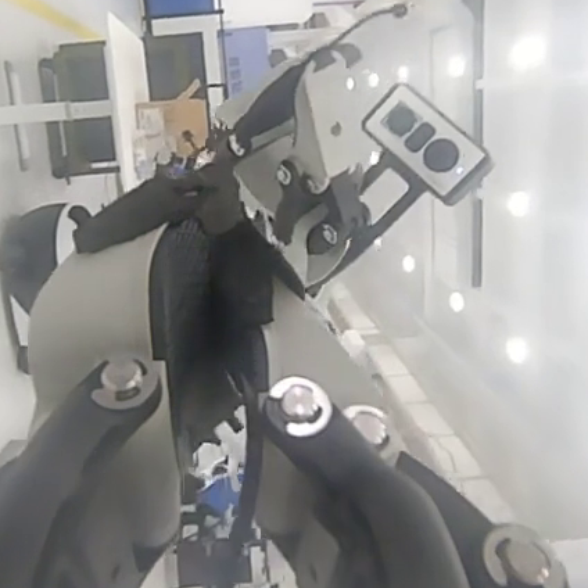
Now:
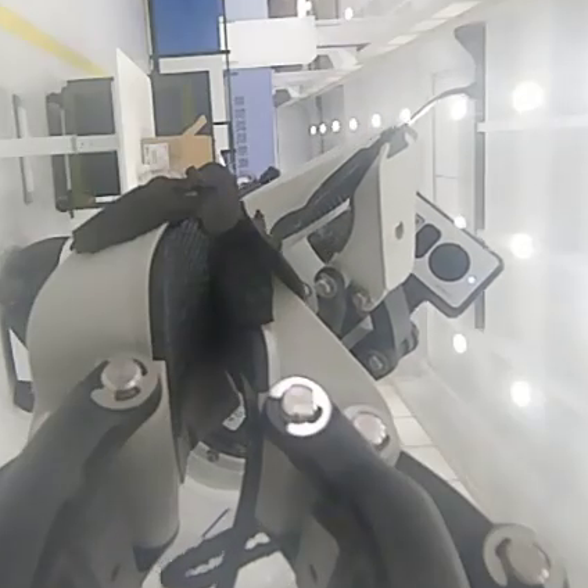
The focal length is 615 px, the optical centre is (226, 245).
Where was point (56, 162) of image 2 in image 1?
[50, 129]
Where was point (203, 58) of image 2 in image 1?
[196, 19]
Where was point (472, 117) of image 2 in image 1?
[470, 74]
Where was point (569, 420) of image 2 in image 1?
[563, 375]
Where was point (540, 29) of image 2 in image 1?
out of view
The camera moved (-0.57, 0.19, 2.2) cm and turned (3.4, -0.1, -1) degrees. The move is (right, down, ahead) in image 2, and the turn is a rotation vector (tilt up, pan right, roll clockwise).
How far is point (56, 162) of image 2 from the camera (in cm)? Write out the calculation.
Match in image 1: (50, 129)
Lens distortion: small
With the camera's turn undone = (50, 129) rotated by (-3.4, 0.1, 1) degrees = (55, 163)
Parallax in x = 55 - 56 = -1 px, too small to triangulate
Depth ≈ 294.1 cm
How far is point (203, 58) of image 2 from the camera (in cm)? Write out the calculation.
Match in image 1: (196, 19)
Lens distortion: small
With the camera's turn undone = (196, 19) rotated by (-3.4, 0.1, 1) degrees = (201, 59)
Parallax in x = 201 - 203 = -2 px, too small to triangulate
Depth ≈ 617.2 cm
